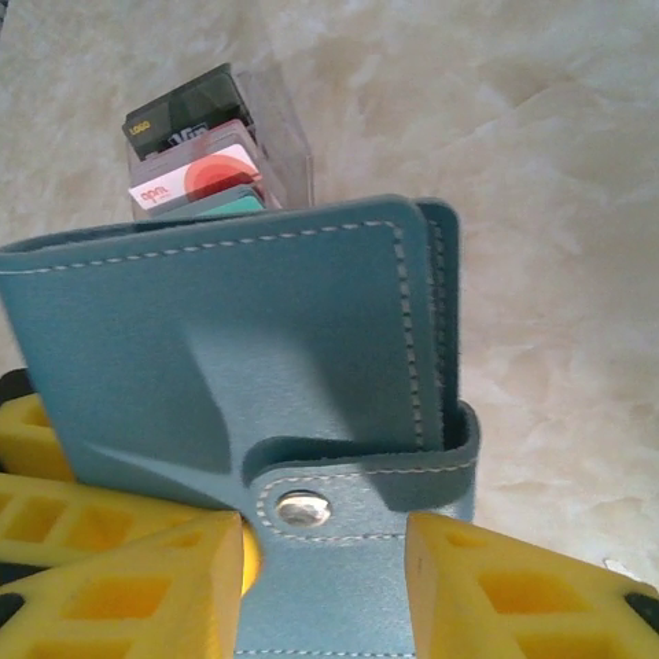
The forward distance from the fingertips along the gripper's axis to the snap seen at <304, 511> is 0.3 inches.
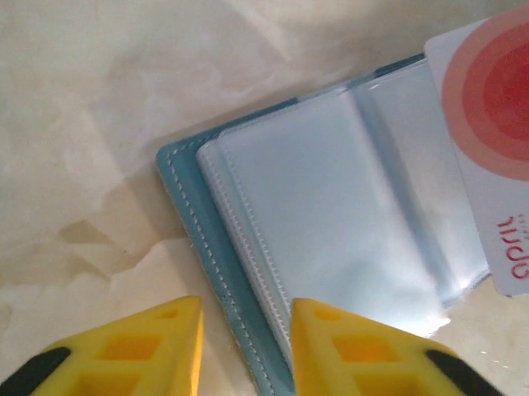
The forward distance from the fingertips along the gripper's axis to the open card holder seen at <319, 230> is 1.3 inches.
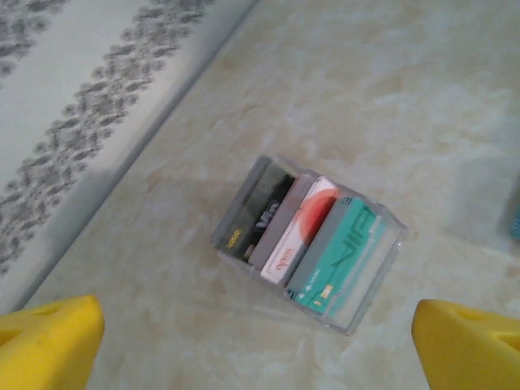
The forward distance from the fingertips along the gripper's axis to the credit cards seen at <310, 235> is 5.8 inches.
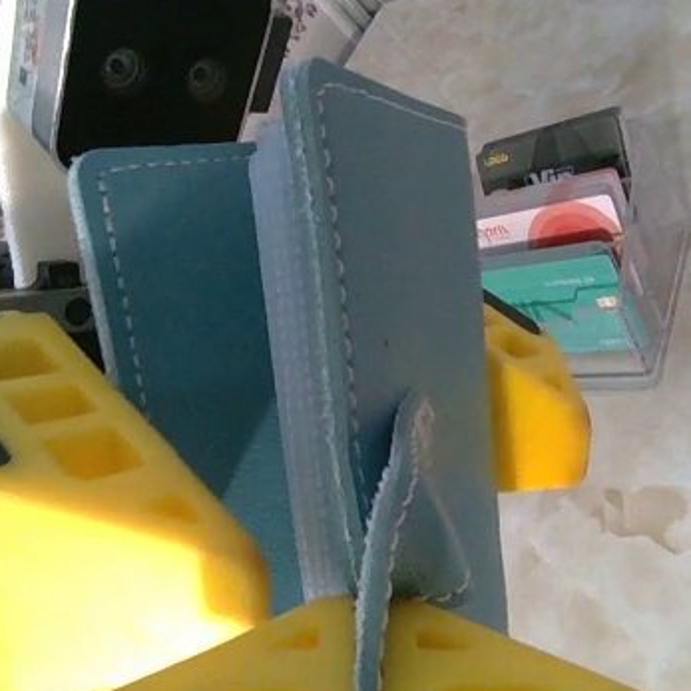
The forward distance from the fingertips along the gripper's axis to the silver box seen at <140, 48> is 3.7 inches.
